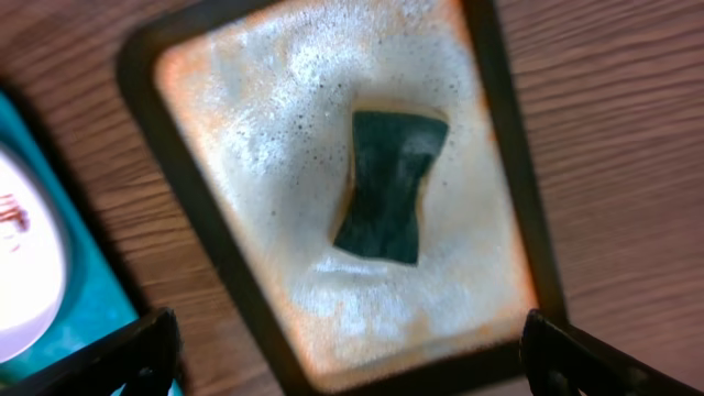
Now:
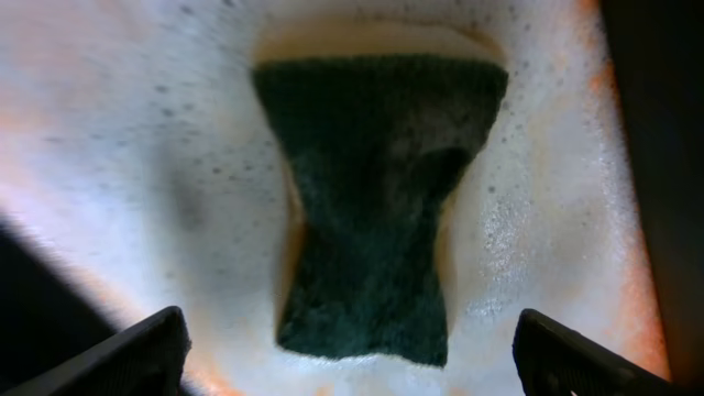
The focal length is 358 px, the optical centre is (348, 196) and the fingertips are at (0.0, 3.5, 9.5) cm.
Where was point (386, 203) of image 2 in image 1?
[398, 174]
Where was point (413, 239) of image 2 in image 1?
[407, 196]
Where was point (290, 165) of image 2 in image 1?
[355, 157]
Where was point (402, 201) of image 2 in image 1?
[404, 174]
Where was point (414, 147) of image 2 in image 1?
[412, 150]
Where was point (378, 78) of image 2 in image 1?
[401, 122]
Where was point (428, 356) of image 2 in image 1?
[407, 259]
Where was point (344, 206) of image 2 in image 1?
[379, 175]
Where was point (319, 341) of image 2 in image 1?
[356, 245]
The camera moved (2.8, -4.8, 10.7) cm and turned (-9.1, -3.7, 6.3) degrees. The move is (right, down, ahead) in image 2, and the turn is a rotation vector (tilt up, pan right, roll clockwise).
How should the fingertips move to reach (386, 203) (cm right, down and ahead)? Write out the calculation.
Same point in image 1: (398, 174)
Lens distortion: small
Corrected for the turn = (398, 174) rotated by (9.1, 3.7, -6.3) degrees = (417, 108)
Disparity in y = 108 - 203 = -95 px
Pixels from centre = 108 - 196 = -88 px
Depth = (focal length × move down - pixels from centre × move ahead) / disparity = (358 × (-4.8) - (-88) × 10.7) / (-95) = (-1718.4 - (-941.6)) / (-95) = -776.8 / (-95) = 8.2 cm
Right of the camera = (x - centre x) × depth / focal length = (386 - 348) × 8.2 / 358 = 0.9 cm
Down from the camera = (y - centre y) × depth / focal length = (203 - 196) × 8.2 / 358 = 0.2 cm
Offset = (right, down, depth) - fingertips = (0.9, 0.2, 8.2) - (0.0, 3.5, 9.5) = (0.9, -3.3, -1.3) cm
Would closing now pinch that exact spot? no
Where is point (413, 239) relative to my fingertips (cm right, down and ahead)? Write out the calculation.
Same point in image 1: (407, 196)
Lens distortion: small
Corrected for the turn = (407, 196) rotated by (9.1, 3.7, -6.3) degrees = (429, 130)
Disparity in y = 130 - 239 = -109 px
Pixels from centre = 130 - 196 = -66 px
Depth = (focal length × move down - pixels from centre × move ahead) / disparity = (358 × (-4.8) - (-66) × 10.7) / (-109) = (-1718.4 - (-706.2)) / (-109) = -1012.2 / (-109) = 9.3 cm
Right of the camera = (x - centre x) × depth / focal length = (413 - 348) × 9.3 / 358 = 1.7 cm
Down from the camera = (y - centre y) × depth / focal length = (239 - 196) × 9.3 / 358 = 1.1 cm
Offset = (right, down, depth) - fingertips = (1.7, 1.1, 9.3) - (0.0, 3.5, 9.5) = (1.7, -2.4, -0.2) cm
Would closing now pinch that exact spot? no
